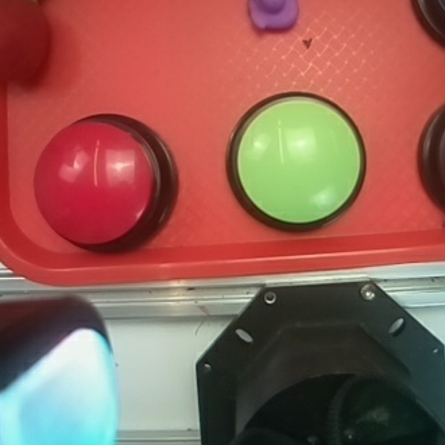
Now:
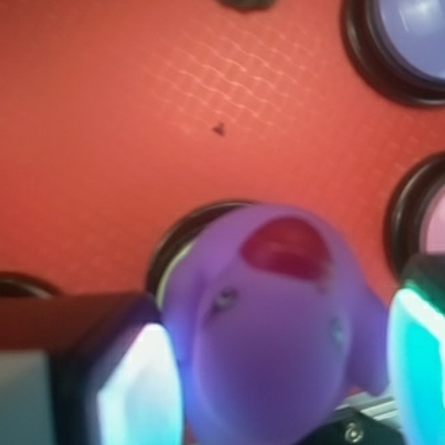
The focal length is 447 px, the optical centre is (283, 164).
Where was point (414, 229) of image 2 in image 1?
[444, 136]
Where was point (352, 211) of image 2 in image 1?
[397, 123]
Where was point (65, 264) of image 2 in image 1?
[172, 120]
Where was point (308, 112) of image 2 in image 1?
[375, 42]
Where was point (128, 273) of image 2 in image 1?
[217, 135]
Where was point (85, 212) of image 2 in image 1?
[196, 84]
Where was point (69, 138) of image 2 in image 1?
[195, 29]
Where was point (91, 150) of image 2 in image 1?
[209, 40]
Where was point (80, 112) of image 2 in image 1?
[207, 12]
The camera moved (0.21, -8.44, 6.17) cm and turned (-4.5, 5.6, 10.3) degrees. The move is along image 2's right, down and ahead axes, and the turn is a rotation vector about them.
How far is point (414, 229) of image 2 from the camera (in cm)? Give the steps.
Match in image 1: (444, 136)
Lens distortion: small
Without the rotation = (444, 136) rotated by (4.5, -5.6, -10.3) degrees = (387, 78)
Parallax in y = 78 - 229 = -151 px
Pixels from centre = 78 - 164 = -86 px
Depth = (focal length · move down - pixels from centre · move ahead) / parallax = (447 · (-8.44) - (-86) · 6.17) / (-151) = (-3772.68 - (-530.62)) / (-151) = -3242.06 / (-151) = 21.5 cm
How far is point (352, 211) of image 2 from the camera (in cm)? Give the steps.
Match in image 1: (397, 123)
Lens distortion: small
Without the rotation = (397, 123) rotated by (4.5, -5.6, -10.3) degrees = (341, 73)
Parallax in y = 73 - 211 = -138 px
Pixels from centre = 73 - 164 = -91 px
Depth = (focal length · move down - pixels from centre · move ahead) / parallax = (447 · (-8.44) - (-91) · 6.17) / (-138) = (-3772.68 - (-561.47)) / (-138) = -3211.21 / (-138) = 23.3 cm
